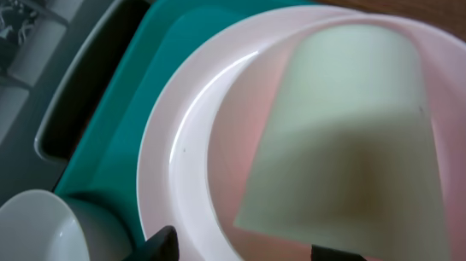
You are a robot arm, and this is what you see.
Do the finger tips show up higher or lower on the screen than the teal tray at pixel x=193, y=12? Lower.
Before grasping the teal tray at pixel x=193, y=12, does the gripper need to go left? Yes.
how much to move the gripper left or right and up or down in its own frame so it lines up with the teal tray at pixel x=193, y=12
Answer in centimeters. Left by 4.1 centimeters, up by 7.3 centimeters.
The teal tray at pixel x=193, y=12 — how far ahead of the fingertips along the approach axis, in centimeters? 16.9 centimeters.
